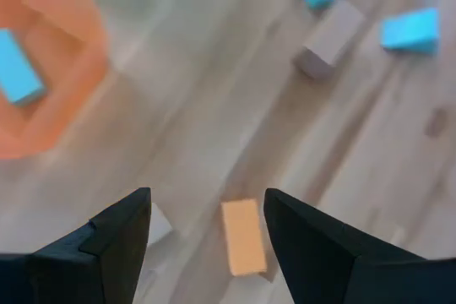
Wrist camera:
Question: What's the overall length of the orange block @ (x=241, y=210)? I need it in cm.
Answer: 6.1

Question: Before I do anything, I need to know how wide the orange block @ (x=241, y=210) is. I need it in cm.
Answer: 3.0

Question: Determine the distance from the tan block @ (x=325, y=47) to the orange block @ (x=241, y=210). I need it in cm.
Answer: 16.0

